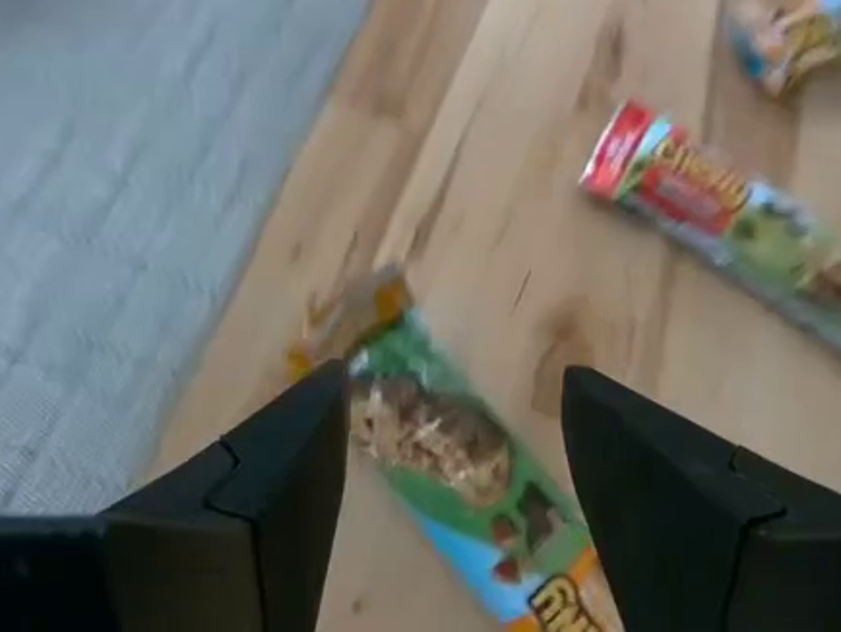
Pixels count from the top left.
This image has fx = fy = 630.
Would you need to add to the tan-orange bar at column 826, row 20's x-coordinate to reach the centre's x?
no
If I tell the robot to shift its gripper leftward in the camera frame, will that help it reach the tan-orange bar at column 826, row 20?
no
